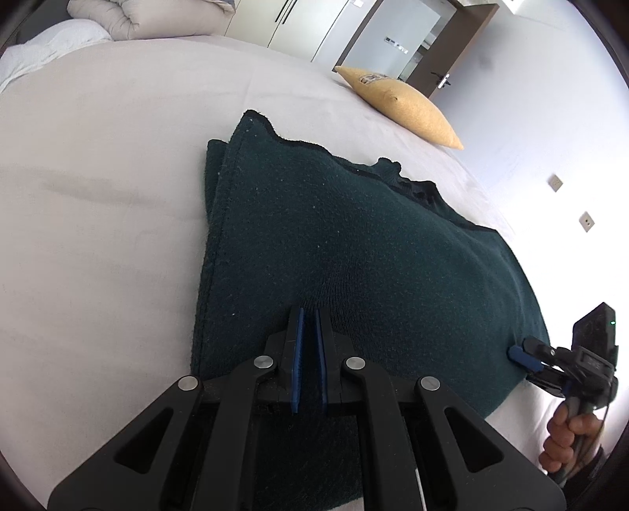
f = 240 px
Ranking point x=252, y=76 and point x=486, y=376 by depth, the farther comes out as point x=252, y=76.
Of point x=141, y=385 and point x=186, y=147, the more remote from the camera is point x=186, y=147.
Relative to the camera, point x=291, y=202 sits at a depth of thirteen centimetres.
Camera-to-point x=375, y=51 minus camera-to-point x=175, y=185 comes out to two hundred thirty-two centimetres.
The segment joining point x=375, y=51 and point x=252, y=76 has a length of three hundred forty-eight centimetres.
